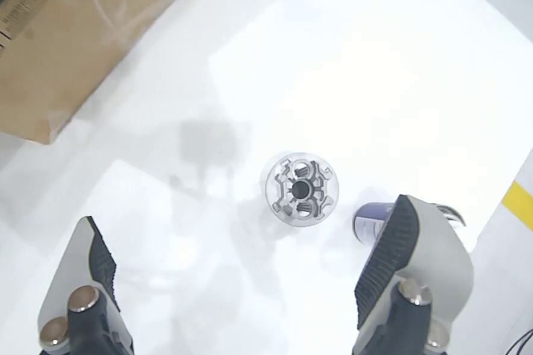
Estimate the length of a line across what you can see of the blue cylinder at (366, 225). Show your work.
True size ≈ 4.3 cm
Opposite edges: (359, 240), (378, 202)
Apparent size = √((378 − 359)² + (240 − 202)²) = 42 px
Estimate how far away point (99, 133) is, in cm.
27.8
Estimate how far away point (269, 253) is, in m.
0.287
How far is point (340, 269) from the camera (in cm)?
29.2
